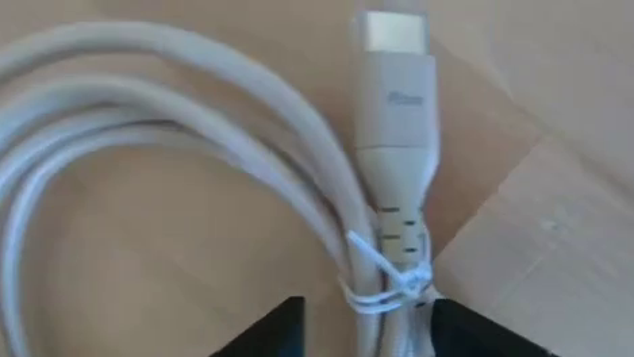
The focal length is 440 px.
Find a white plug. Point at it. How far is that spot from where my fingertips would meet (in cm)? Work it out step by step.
Where the fingertips would meet: at (375, 317), depth ≈ 10.9 cm
White plug: at (396, 87), depth ≈ 8.7 cm
Forward = object depth − fingertip depth = 8.7 − 10.9 = -2.2 cm
Right of the fingertips ≈ 0.2 cm
Down from the fingertips ≈ -4.9 cm
Total distance = √(forward² + right² + down²) = √((-2.2)² + 0.2² + (-4.9)²) = 5.4 cm
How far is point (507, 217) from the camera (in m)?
0.106
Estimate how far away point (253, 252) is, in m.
0.119
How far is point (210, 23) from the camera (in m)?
0.112
